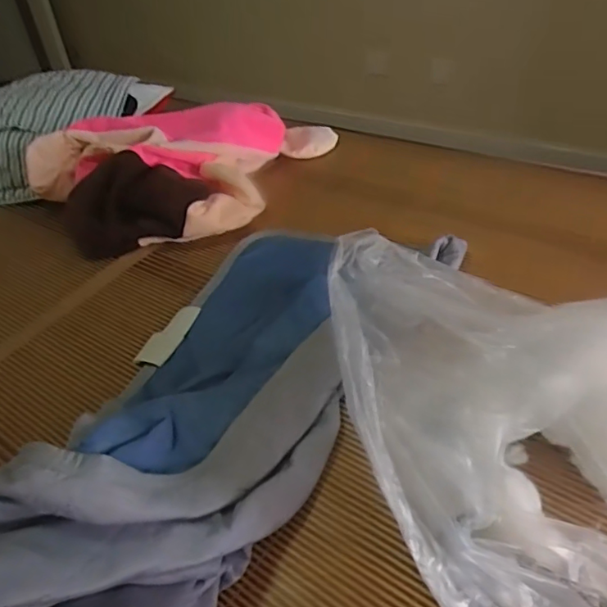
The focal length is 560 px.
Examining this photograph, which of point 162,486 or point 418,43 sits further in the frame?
point 418,43

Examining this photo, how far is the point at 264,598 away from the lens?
45.4 centimetres

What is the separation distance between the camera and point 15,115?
1018 mm

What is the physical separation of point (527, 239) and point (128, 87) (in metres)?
0.833

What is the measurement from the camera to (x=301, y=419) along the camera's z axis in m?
0.549

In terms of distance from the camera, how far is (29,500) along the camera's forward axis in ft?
1.179

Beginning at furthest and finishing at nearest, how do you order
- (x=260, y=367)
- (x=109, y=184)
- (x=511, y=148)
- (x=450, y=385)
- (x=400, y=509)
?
(x=511, y=148) > (x=109, y=184) > (x=260, y=367) > (x=450, y=385) > (x=400, y=509)

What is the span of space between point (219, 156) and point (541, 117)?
63.73 inches

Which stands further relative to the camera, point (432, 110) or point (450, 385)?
point (432, 110)

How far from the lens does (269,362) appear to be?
24.14 inches

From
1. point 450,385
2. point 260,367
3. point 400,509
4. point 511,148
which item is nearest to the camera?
point 400,509

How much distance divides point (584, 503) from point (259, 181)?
2.181ft

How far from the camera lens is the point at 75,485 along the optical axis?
0.367m

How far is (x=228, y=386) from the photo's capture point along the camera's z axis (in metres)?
0.571

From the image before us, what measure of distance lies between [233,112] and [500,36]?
1495mm

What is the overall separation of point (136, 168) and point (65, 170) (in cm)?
16.2

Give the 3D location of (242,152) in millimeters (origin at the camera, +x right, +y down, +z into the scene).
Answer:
(-105, -257, 951)

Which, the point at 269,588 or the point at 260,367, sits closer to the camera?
the point at 269,588

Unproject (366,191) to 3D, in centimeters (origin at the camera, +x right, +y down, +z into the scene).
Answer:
(10.6, -18.9, 94.2)

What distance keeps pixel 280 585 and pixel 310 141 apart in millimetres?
755

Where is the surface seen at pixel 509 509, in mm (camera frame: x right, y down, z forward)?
(150, 150, 415)

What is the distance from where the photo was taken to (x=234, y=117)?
0.959m

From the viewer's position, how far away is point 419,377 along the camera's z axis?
15.64 inches
